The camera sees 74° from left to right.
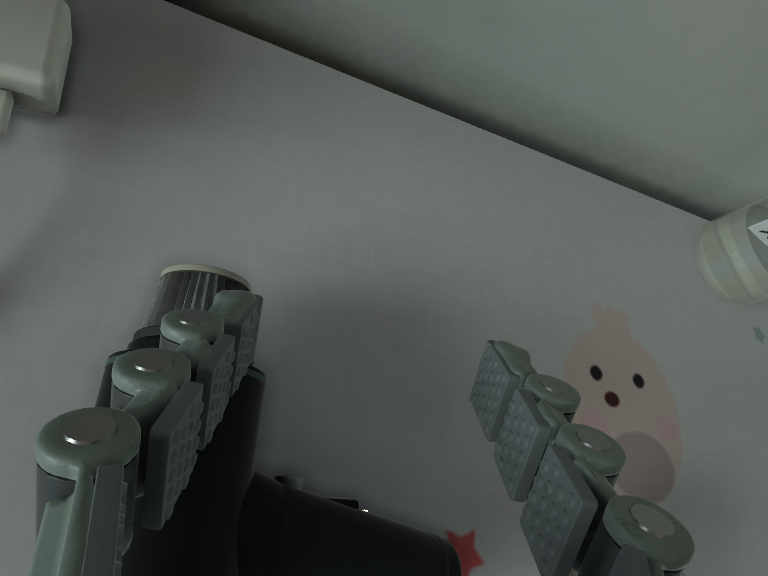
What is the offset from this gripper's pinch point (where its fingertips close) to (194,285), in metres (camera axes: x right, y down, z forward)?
(-0.067, -0.025, 0.044)

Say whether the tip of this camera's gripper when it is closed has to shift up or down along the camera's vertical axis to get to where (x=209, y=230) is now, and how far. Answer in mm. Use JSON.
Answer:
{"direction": "up", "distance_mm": 52}

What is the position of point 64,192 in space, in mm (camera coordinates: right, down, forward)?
(-139, -42, 223)

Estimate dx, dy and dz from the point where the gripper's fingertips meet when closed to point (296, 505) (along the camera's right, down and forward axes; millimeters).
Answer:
(-28, 54, 39)

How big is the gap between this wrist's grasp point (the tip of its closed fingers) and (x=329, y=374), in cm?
10.7

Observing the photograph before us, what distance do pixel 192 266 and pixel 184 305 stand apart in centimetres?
1.6

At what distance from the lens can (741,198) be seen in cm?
47.2

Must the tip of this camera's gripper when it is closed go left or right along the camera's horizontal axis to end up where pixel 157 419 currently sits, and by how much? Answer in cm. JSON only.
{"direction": "left", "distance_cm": 3.6}

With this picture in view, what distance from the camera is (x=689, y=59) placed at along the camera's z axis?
331 mm

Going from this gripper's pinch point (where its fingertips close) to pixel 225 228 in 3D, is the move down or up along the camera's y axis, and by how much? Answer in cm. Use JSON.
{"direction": "up", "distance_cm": 5.4}

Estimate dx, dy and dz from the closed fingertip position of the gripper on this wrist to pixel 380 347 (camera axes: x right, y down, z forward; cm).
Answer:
(0.2, 0.7, 12.1)

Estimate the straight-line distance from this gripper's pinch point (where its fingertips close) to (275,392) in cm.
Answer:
10.2

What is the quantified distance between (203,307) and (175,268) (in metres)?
0.021

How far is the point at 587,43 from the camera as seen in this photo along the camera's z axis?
0.322 m

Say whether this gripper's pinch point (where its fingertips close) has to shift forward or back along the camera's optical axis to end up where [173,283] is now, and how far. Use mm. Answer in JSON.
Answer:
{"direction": "forward", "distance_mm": 46}

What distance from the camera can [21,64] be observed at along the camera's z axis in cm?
20.6

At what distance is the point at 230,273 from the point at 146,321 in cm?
3.5

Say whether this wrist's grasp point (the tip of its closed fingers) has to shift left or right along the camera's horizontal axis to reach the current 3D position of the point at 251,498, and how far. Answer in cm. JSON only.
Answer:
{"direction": "left", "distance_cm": 4.1}

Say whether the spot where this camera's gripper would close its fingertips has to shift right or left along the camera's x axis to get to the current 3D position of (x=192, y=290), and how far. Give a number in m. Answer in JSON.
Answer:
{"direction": "left", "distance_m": 0.067}

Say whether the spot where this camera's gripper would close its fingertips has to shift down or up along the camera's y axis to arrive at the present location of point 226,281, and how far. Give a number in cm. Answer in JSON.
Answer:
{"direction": "up", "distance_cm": 2.7}
